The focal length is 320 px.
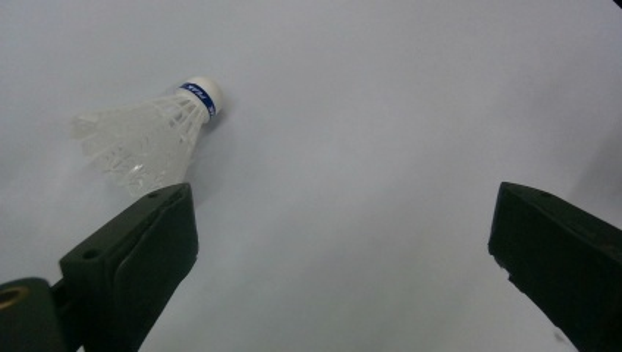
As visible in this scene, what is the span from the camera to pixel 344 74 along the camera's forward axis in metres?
0.243

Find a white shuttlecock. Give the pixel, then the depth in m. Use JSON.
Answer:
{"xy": [147, 135], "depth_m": 0.173}

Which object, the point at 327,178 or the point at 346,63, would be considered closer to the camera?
the point at 327,178

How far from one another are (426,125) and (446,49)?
0.079 meters

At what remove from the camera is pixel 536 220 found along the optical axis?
0.245ft

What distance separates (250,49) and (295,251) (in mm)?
147

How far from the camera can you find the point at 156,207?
76 millimetres

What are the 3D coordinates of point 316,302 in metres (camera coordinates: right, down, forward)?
(0.003, 0.078, 0.196)

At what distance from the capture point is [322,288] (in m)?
0.199

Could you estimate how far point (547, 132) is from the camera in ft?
0.891

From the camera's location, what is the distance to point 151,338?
6.78 inches

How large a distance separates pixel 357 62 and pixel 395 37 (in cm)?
4.5

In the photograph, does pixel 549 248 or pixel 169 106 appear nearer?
pixel 549 248

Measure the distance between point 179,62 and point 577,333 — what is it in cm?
23.7

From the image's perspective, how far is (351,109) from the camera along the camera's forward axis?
0.776 ft

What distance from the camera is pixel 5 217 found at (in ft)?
0.564

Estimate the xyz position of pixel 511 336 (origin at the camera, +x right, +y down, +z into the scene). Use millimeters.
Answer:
(138, 111, 218)

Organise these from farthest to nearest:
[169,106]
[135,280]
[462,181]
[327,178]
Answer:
[462,181]
[327,178]
[169,106]
[135,280]
